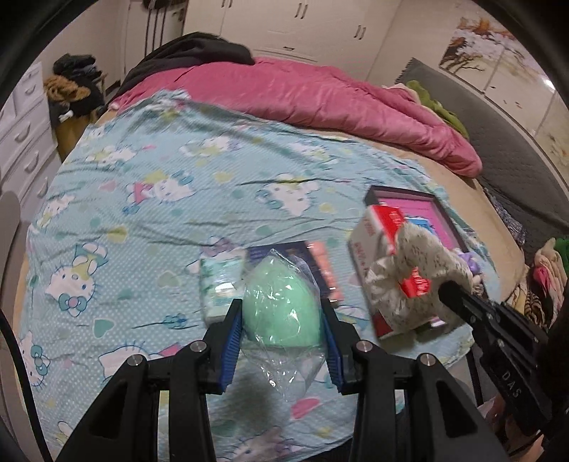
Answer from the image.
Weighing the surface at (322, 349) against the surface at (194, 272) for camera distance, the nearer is the surface at (322, 349).
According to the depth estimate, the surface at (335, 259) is 0.332m from the camera.
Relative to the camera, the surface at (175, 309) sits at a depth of 0.226m.
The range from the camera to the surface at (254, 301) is 0.102m.
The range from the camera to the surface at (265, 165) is 0.403m.
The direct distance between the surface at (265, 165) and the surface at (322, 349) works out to 0.377m.
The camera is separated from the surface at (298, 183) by 0.400m.
